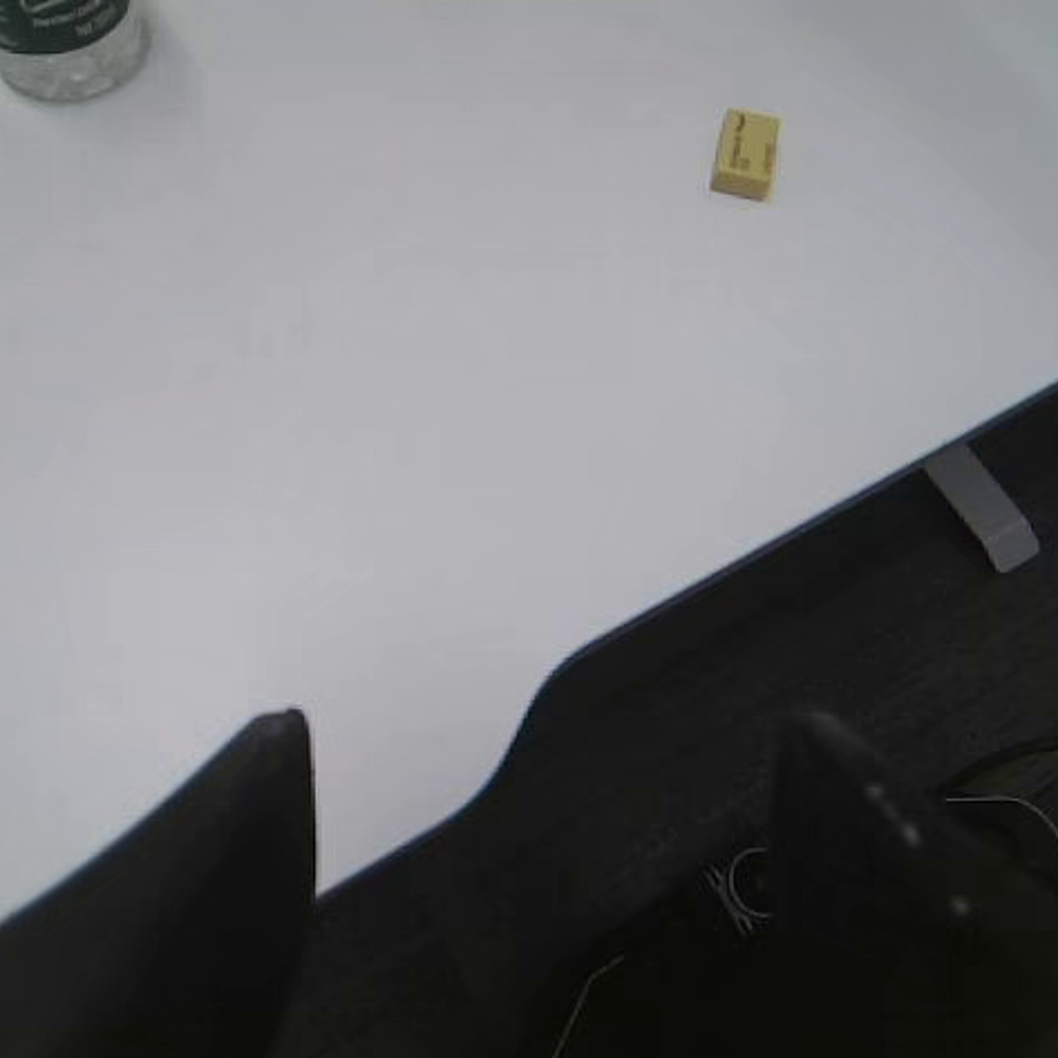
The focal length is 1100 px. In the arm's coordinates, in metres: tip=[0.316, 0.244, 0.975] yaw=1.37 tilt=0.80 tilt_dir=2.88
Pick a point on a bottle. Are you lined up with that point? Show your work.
Bottle: at (61, 50)
Spot straight below the gripper: (445, 974)
Gap right in the picture ≈ -0.155 m
Gap up in the picture ≈ 0.287 m
Picture right, in the arm's axes = (cos(yaw), sin(yaw)) = (cos(1.37), sin(1.37)) = (0.199, 0.980)
Picture up, in the arm's axes = (-sin(yaw), cos(yaw)) = (-0.980, 0.199)
Move = gap right × picture right + gap up × picture up = -0.155 × (0.199, 0.980) + 0.287 × (-0.980, 0.199) = (-0.312, -0.095) m
New position = tip + move = (0.316, 0.244) + (-0.312, -0.095) = (0.004, 0.149) m
Length of the move = √((-0.312)² + (-0.095)²) = 0.326 m
Lined up (within 0.02 m)? 0.326 ≥ 0.02, so no
